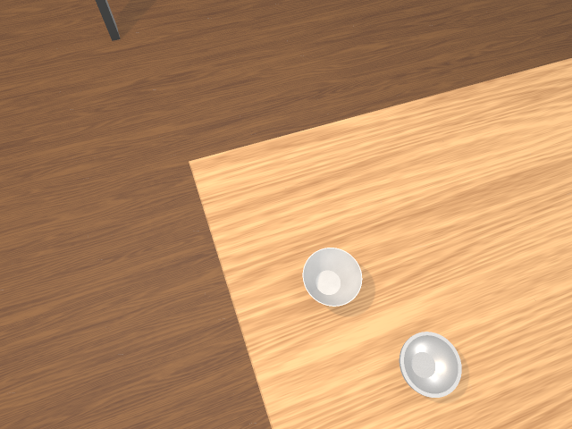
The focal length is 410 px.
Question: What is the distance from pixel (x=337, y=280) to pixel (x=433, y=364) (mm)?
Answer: 182

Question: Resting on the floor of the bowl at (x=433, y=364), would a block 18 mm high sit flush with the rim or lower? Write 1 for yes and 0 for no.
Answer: 1

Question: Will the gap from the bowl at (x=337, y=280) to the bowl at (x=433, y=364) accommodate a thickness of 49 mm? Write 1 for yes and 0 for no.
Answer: 1

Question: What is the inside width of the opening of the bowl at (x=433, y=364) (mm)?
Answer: 76

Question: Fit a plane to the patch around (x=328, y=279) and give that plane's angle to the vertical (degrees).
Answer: 90

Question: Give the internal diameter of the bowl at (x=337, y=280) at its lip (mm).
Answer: 85

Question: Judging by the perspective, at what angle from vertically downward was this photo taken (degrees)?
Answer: 23

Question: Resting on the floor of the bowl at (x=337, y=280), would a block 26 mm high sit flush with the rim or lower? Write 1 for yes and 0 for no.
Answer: 1

